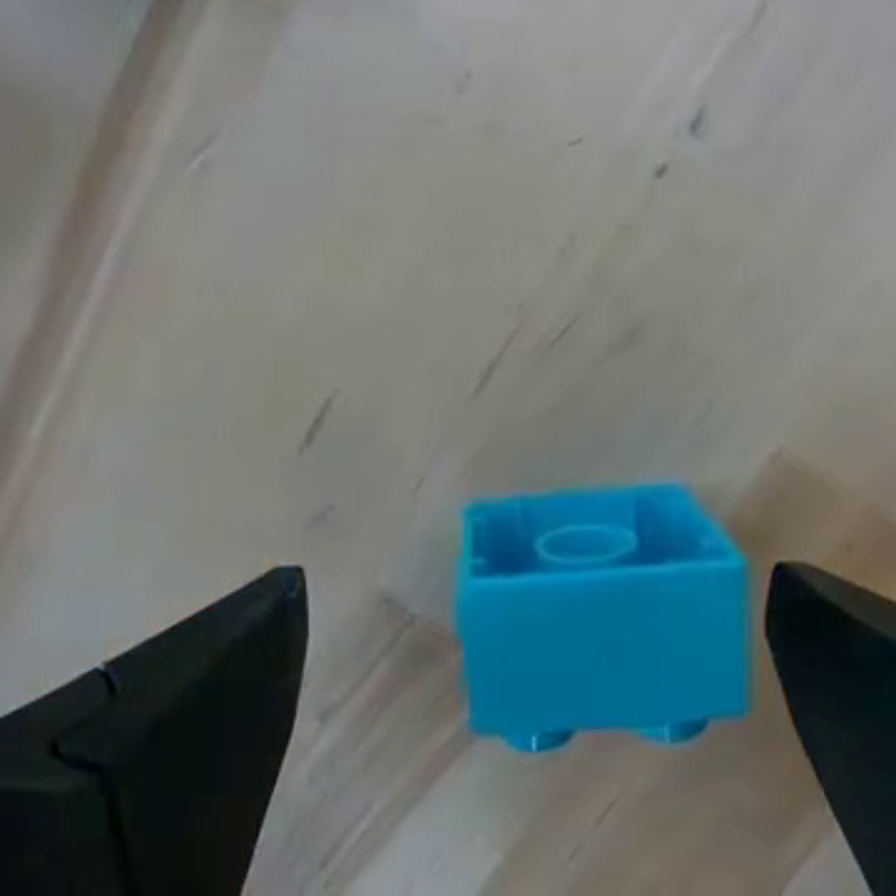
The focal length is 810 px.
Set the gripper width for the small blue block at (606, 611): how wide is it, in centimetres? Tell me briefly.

Edge to edge, the small blue block at (606, 611) spans 3.1 centimetres.

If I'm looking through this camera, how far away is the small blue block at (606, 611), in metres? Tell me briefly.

The small blue block at (606, 611) lies at roughly 0.087 metres from the camera.

